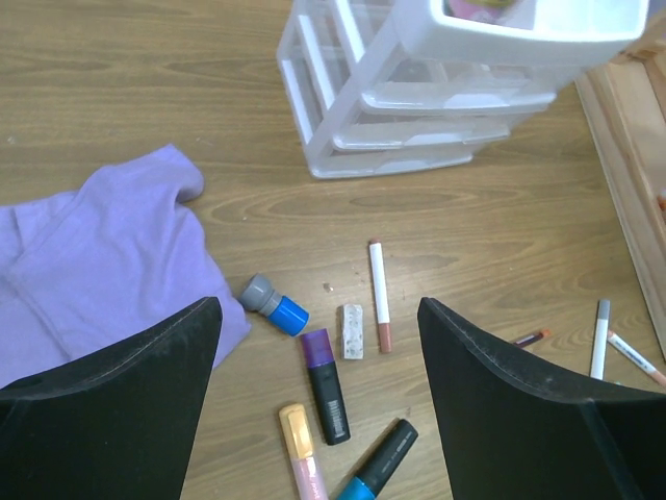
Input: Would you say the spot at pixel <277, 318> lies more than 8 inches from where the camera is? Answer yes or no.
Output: yes
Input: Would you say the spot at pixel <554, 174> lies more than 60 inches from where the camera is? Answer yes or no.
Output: no
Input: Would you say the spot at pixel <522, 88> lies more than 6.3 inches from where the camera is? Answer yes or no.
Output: yes
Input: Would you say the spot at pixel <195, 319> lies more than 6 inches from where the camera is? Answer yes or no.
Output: no
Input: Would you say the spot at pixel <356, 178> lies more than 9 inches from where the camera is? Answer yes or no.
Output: yes
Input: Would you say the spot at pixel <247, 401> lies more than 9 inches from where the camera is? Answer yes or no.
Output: yes
